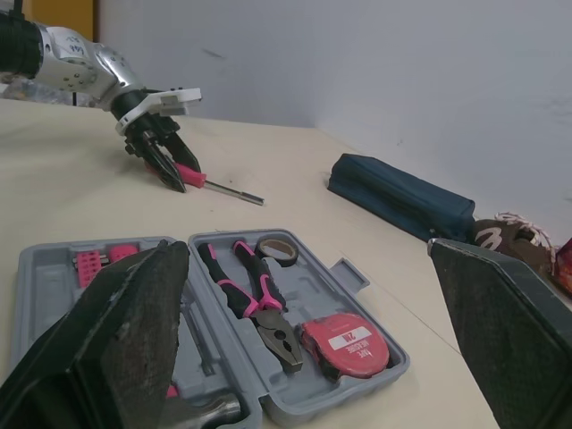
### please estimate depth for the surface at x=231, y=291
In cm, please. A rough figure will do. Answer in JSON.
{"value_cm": 28}

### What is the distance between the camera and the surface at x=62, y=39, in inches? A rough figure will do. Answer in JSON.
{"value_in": 15}

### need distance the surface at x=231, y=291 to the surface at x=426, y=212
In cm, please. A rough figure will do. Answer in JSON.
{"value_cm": 36}

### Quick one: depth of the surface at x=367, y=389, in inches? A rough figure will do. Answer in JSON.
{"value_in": 9}

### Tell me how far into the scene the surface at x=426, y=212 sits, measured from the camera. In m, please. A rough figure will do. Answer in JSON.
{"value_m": 0.53}

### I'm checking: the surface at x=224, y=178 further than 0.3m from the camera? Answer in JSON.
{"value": true}

